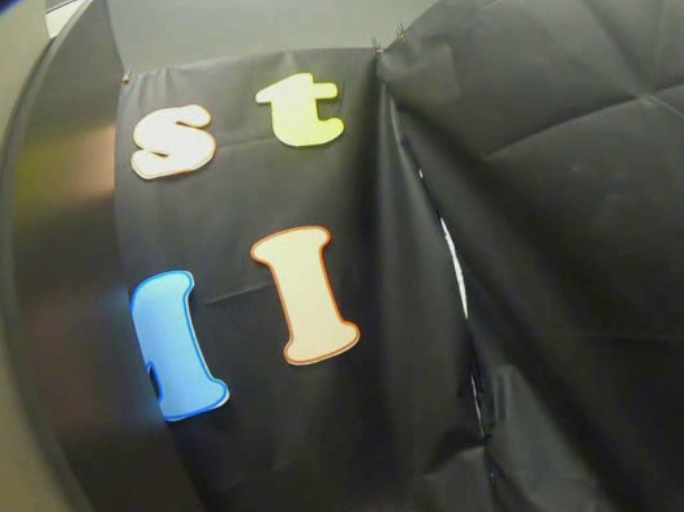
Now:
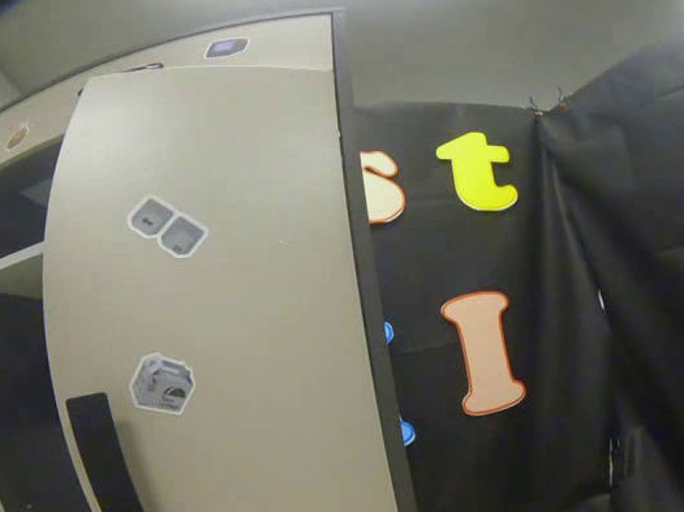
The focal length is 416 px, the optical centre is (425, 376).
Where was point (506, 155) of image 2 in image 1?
[334, 91]
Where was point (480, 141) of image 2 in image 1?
[305, 80]
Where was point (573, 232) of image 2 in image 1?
[409, 157]
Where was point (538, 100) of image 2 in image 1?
[380, 39]
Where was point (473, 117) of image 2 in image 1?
[304, 61]
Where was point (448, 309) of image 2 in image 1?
[259, 250]
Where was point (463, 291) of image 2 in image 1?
[275, 229]
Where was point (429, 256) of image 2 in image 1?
[241, 198]
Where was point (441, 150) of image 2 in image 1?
[260, 94]
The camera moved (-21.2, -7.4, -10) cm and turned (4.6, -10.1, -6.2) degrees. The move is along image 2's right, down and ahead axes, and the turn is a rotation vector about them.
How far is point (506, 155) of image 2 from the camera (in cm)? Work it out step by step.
Match in image 1: (334, 91)
Lens distortion: too large to triangulate
Depth by eye ≈ 97.1 cm
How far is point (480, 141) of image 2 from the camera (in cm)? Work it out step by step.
Match in image 1: (305, 80)
Lens distortion: too large to triangulate
Depth by eye ≈ 95.1 cm
